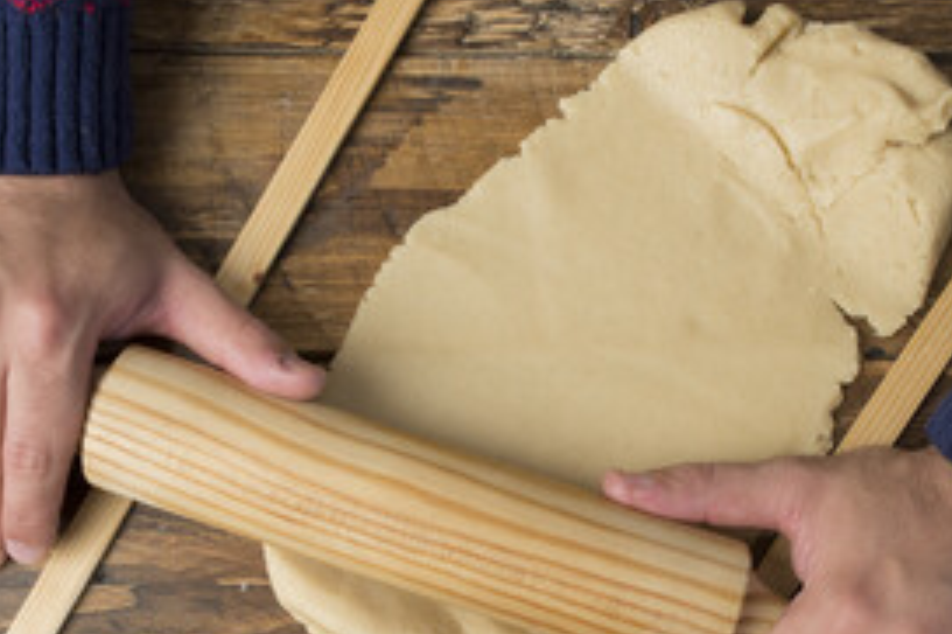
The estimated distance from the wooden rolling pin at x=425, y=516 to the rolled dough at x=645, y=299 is 118mm.
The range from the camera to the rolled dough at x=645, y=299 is 601mm.
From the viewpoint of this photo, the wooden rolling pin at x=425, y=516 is 541mm away.
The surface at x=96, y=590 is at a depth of 609mm.
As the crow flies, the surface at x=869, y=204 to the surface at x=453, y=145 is 144mm.
